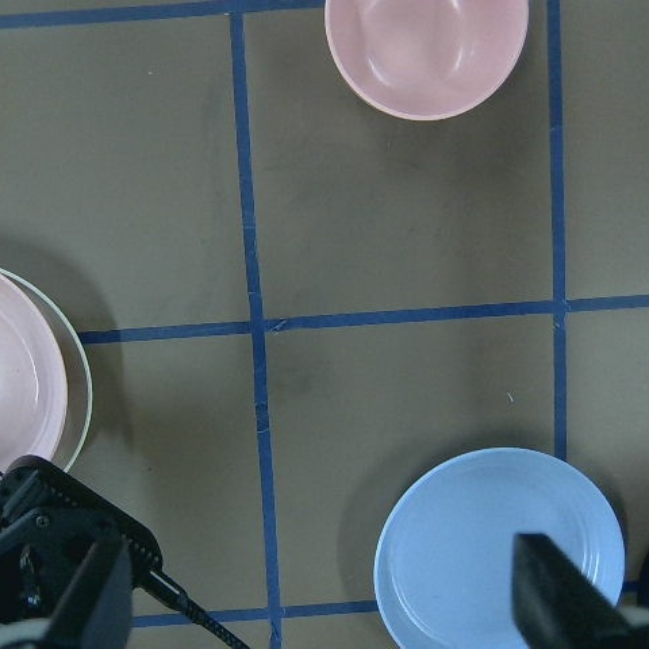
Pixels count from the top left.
Q: Please report the left/right offset of the pink plate located at (422, 60) from the gripper. (Unit: inches) Leave out the unit. Use signs: + is right.
A: 4.0
Q: Find: distance between gripper tips and the blue plate located at (444, 553). (Unit: inches) Leave out the unit.
A: 15.6
Q: Still short of the pink plate located at (422, 60) after the jaws advance 22 in straight ahead?
A: No.
Q: From the wrist camera's point of view, how high or low is the pink plate located at (422, 60) relative to the gripper's aim, in inches? Leave out the unit. Count up as positive.
A: 8.9
